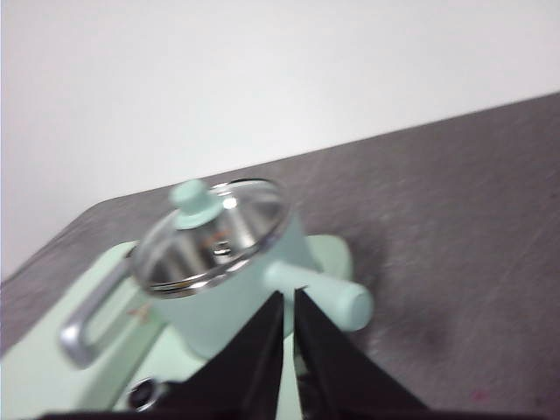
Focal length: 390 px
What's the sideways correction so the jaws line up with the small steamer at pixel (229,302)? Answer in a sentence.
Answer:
Measured sideways from the fingers, the position of the small steamer at pixel (229,302) is 1.8 in to the left.
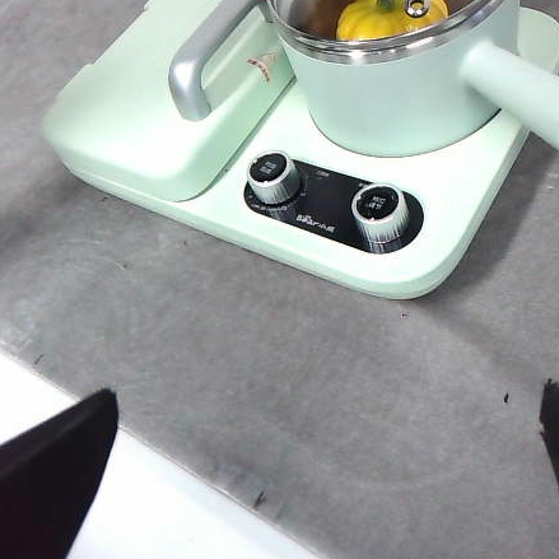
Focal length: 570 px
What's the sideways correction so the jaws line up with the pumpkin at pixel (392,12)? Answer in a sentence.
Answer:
Measured sideways from the fingers, the position of the pumpkin at pixel (392,12) is 1.7 in to the right.
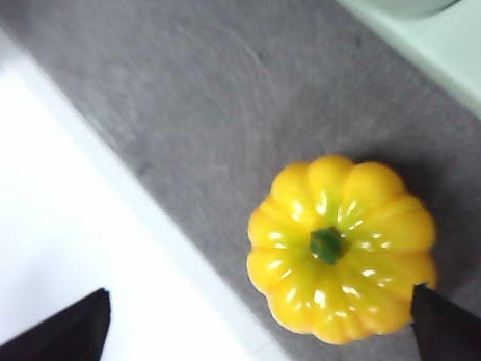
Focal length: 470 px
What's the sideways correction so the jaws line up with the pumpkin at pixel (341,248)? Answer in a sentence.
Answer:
Measured sideways from the fingers, the position of the pumpkin at pixel (341,248) is 1.2 in to the right.
